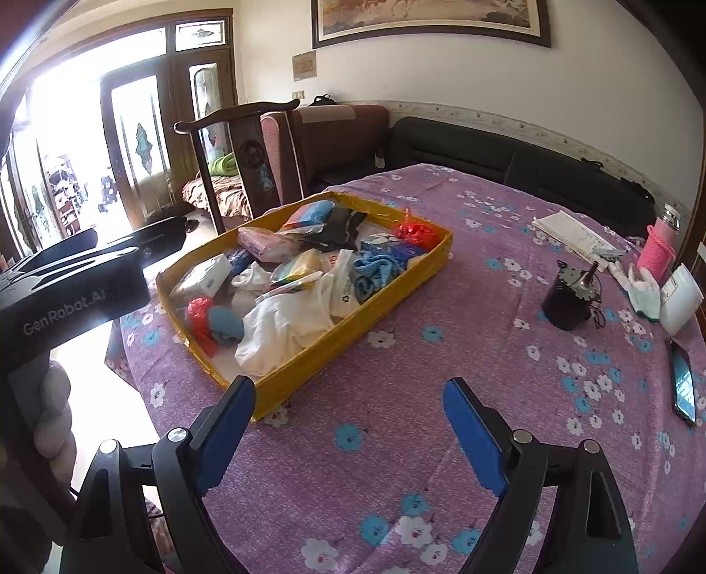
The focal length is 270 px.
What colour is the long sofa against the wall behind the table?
Black
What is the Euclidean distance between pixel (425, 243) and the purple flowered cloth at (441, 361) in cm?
15.8 centimeters
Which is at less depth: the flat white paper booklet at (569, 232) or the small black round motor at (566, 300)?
the small black round motor
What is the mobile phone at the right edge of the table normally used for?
It is normally used for making calls and sending messages.
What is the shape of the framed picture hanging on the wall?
Rectangular
